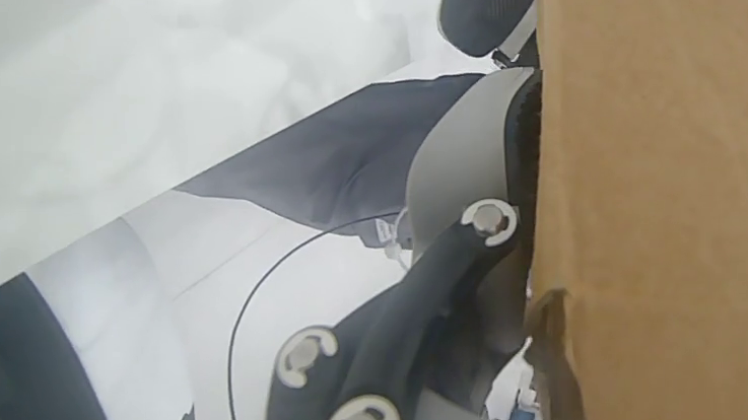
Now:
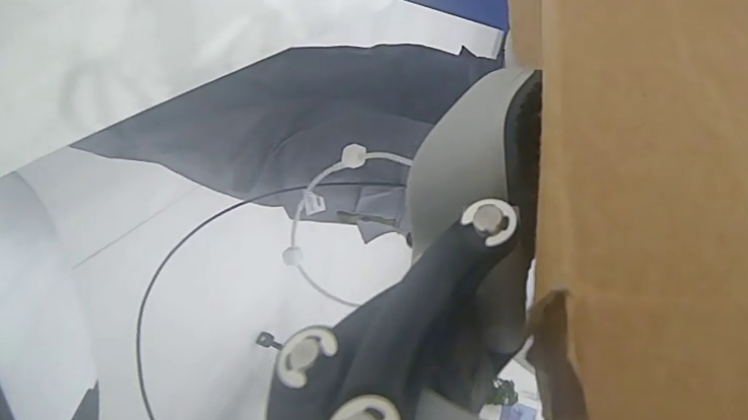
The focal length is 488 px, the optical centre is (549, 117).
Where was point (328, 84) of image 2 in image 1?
[394, 119]
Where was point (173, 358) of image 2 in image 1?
[265, 381]
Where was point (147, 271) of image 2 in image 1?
[241, 299]
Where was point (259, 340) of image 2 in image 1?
hidden
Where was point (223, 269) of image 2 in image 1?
[309, 295]
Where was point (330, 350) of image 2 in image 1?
on the gripper
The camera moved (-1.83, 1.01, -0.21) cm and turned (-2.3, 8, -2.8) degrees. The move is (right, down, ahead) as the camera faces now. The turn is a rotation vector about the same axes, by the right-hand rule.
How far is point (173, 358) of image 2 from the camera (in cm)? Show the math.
Match in image 1: (265, 381)
Lens distortion: too large to triangulate
Depth by eye ≈ 137.7 cm
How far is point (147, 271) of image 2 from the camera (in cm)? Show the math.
Match in image 1: (241, 299)
Lens distortion: too large to triangulate
Depth by eye ≈ 117.2 cm
